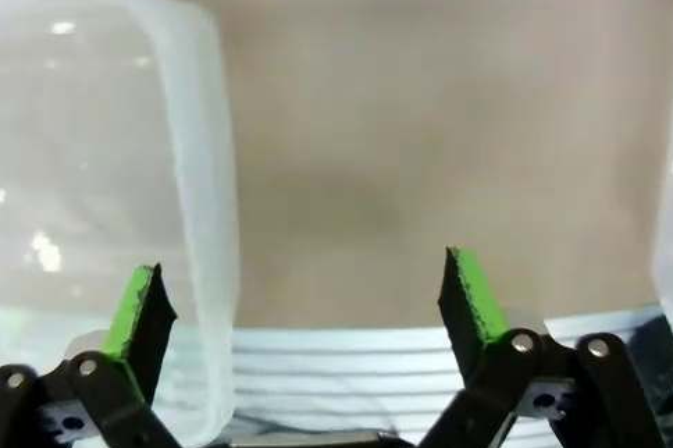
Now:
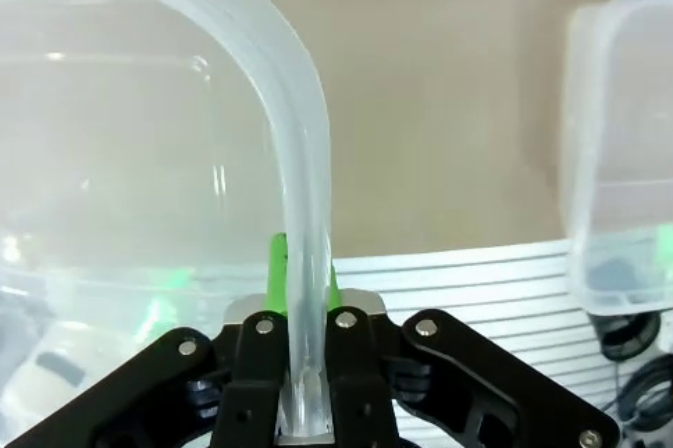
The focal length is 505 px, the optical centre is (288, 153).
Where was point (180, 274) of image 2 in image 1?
hidden
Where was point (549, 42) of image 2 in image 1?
[661, 39]
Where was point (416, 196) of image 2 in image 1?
[471, 248]
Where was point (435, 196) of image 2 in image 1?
[498, 249]
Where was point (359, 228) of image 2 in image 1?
[388, 290]
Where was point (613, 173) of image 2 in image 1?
out of view
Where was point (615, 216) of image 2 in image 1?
out of view
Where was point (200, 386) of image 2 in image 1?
on the gripper
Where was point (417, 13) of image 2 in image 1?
out of view
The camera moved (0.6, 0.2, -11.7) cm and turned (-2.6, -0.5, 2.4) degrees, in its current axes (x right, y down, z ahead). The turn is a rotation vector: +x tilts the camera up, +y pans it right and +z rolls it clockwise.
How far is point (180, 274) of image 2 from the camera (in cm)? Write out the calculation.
Match in image 1: hidden, so can't triangulate
Depth ~ 38.4 cm
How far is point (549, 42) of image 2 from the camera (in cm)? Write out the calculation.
Match in image 1: (661, 39)
Lens distortion: too large to triangulate
Depth ~ 31.6 cm
